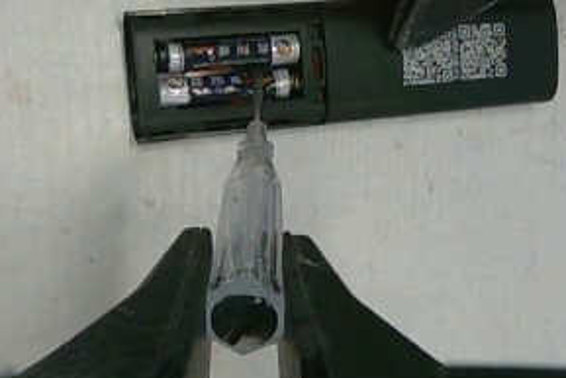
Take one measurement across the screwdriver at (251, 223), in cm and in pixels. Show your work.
Actual span ≈ 1.1 cm
Edges: (218, 223), (281, 223)
Span in pixels = 281 - 218 = 63 px
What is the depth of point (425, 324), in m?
0.275
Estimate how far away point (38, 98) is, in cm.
23.2
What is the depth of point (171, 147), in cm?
24.5
